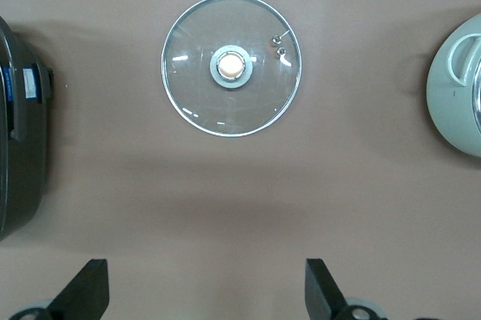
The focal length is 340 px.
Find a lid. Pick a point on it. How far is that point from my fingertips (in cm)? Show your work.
Where the fingertips would meet: at (207, 266), depth: about 16.4 cm
Lid: at (231, 62), depth: about 51.9 cm
Forward = object depth - fingertip depth = 51.9 - 16.4 = 35.5 cm
Right of the fingertips: about 1.4 cm
Down from the fingertips: about -18.3 cm
Total distance = sqrt(forward^2 + right^2 + down^2) = sqrt(35.5^2 + 1.4^2 + (-18.3)^2) = 40.0 cm
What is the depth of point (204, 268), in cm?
64.3
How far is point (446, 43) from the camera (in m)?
0.524
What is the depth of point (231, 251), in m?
0.636
